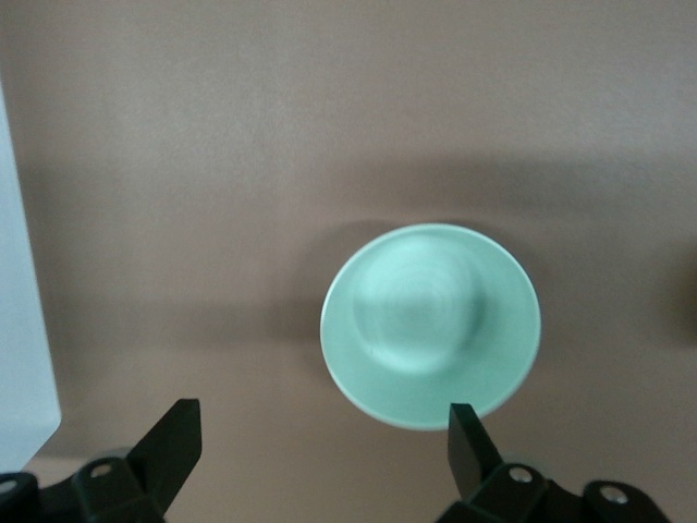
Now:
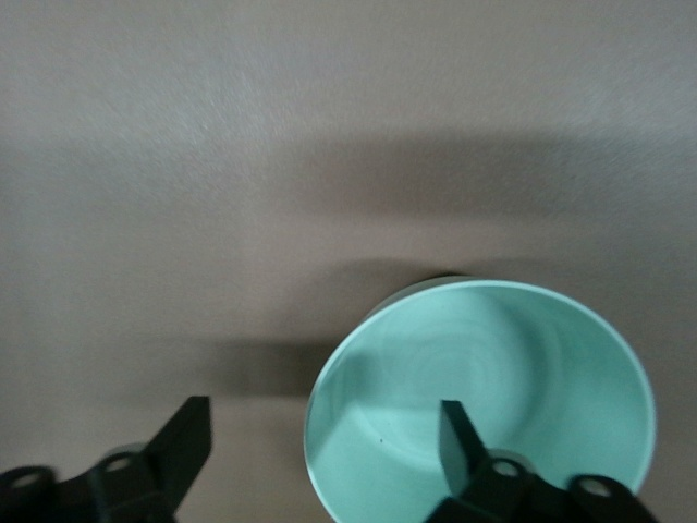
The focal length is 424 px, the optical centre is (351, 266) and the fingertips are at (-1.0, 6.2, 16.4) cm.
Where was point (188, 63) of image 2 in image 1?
[243, 90]
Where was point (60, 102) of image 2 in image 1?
[157, 116]
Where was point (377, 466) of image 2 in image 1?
[371, 367]
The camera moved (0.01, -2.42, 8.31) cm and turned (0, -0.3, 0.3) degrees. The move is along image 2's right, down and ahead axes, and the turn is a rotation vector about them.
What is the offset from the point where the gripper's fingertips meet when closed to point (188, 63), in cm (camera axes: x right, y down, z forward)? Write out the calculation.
In image 1: (243, 90)
Lens distortion: small
With the camera's turn undone = (243, 90) rotated by (0, 0.3, -0.3) degrees = (244, 91)
Parallax in x = 244 − 188 = 56 px
Pixels from centre = 244 − 351 = -107 px
Depth = (focal length × move right − pixels from centre × move ahead) / parallax = (424 × 0.01 − (-107) × 8.31) / 56 = (4.24 − (-889.17)) / 56 = 893.41 / 56 = 16.0 cm
Right of the camera = (x − centre x) × depth / focal length = (188 − 351) × 16.0 / 424 = -6.2 cm
Down from the camera = (y − centre y) × depth / focal length = (63 − 266) × 16.0 / 424 = -7.7 cm
From the fingertips = (right, down, depth) − fingertips = (-6.2, -7.7, 16.0) − (-1.0, 6.2, 16.4) = (-5.2, -13.9, -0.4) cm
If I closed now, would that point be between the fingertips? no
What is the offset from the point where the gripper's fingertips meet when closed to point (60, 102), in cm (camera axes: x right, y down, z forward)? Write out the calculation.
In image 1: (157, 116)
Lens distortion: small
With the camera's turn undone = (157, 116) rotated by (0, 0.3, -0.3) degrees = (159, 117)
Parallax in x = 159 − 60 = 99 px
Pixels from centre = 159 − 351 = -192 px
Depth = (focal length × move right − pixels from centre × move ahead) / parallax = (424 × 0.01 − (-192) × 8.31) / 99 = (4.24 − (-1595.52)) / 99 = 1599.76 / 99 = 16.2 cm
Right of the camera ≈ -11.3 cm
Down from the camera ≈ -6.3 cm
From the fingertips = (right, down, depth) − fingertips = (-11.3, -6.3, 16.2) − (-1.0, 6.2, 16.4) = (-10.3, -12.5, -0.2) cm
If I closed now, would that point be between the fingertips? no
